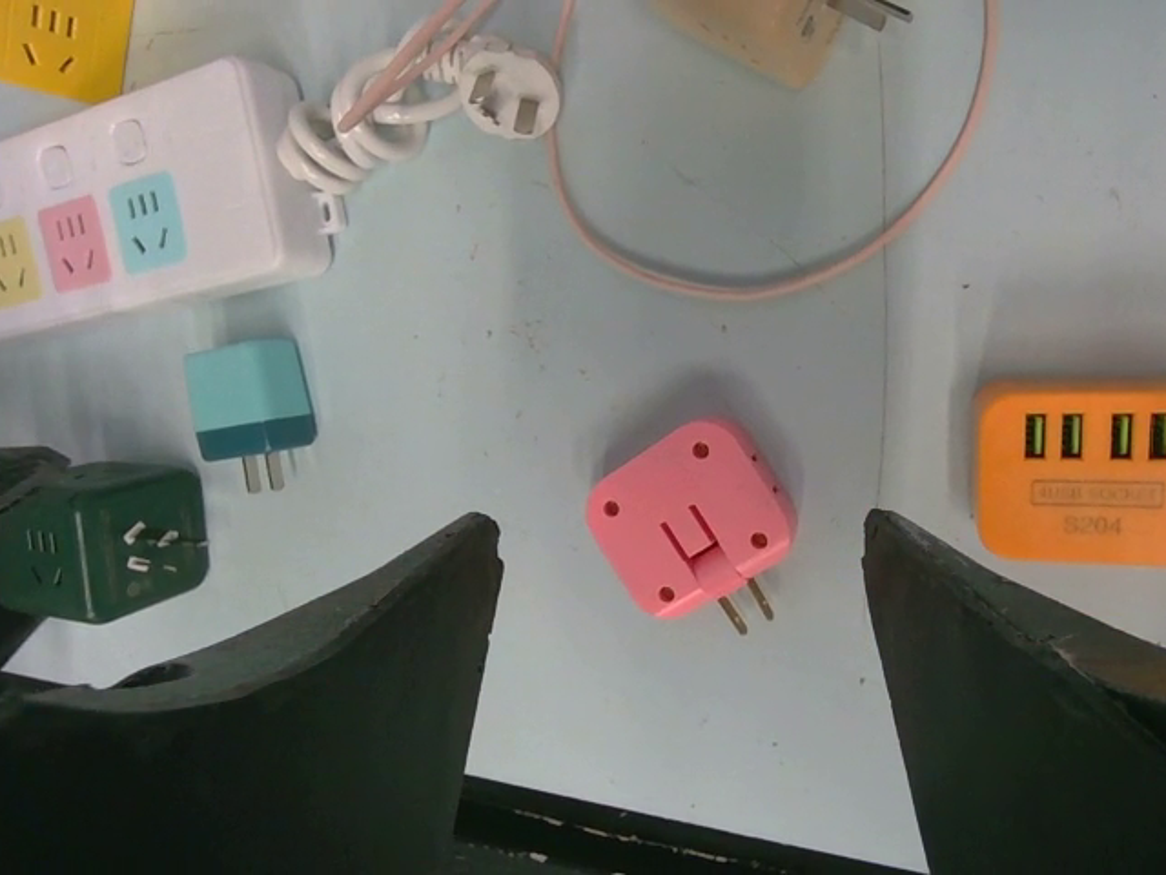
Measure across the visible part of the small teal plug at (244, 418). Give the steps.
Actual size ≈ 4.6 cm
Endpoints: (195, 430), (311, 404)
Size in pixels = √((311 - 195)² + (430 - 404)²) = 119 px
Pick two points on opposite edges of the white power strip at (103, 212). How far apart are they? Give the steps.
Actual size ≈ 7.8 cm
Endpoints: (83, 111), (124, 311)
Size in pixels = √((124 - 83)² + (311 - 111)²) = 204 px
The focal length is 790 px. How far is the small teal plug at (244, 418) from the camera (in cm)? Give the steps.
Depth = focal length · actual size / size in pixels = 790 · 4.6 / 119 = 30.5 cm
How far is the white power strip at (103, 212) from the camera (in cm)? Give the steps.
Depth = focal length · actual size / size in pixels = 790 · 7.8 / 204 = 30.2 cm
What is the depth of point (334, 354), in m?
0.322
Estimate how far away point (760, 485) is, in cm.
25.9
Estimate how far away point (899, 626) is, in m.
0.127
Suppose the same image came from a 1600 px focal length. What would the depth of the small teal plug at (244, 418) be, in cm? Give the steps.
Depth = focal length · actual size / size in pixels = 1600 · 4.6 / 119 = 61.8 cm
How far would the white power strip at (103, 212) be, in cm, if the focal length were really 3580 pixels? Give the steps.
Depth = focal length · actual size / size in pixels = 3580 · 7.8 / 204 = 136.9 cm
